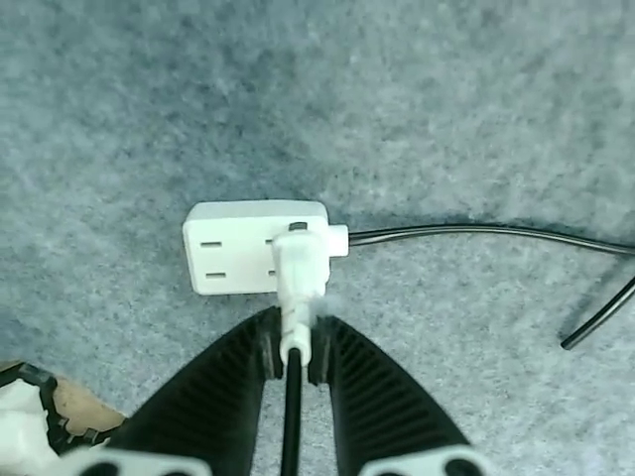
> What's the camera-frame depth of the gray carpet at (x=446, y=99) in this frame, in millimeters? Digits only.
146
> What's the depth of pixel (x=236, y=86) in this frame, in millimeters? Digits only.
144
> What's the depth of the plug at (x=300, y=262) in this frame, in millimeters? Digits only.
129
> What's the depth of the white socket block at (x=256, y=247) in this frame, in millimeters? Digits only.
152
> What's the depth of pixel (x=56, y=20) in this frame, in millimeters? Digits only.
134
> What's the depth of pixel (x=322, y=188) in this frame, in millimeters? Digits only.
160
